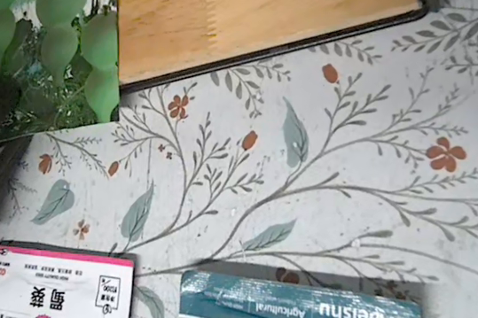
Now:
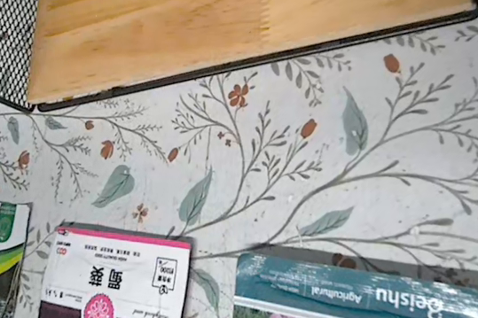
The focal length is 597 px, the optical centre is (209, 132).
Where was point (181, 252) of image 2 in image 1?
[124, 270]
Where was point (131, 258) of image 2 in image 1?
[73, 277]
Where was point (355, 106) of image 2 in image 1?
[295, 117]
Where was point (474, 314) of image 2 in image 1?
out of view
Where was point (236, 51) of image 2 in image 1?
[183, 59]
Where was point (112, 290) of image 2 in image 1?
[54, 310]
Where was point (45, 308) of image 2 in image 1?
out of view
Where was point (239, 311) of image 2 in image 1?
out of view
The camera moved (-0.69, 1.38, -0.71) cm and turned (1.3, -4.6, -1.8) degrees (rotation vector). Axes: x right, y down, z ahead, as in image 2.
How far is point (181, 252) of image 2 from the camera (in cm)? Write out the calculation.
Same point in image 1: (124, 270)
Lens distortion: small, but non-square pixels can throw off triangulation
Depth: about 32.9 cm
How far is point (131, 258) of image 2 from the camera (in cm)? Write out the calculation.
Same point in image 1: (73, 277)
Lens distortion: small, but non-square pixels can throw off triangulation
Depth: about 34.6 cm
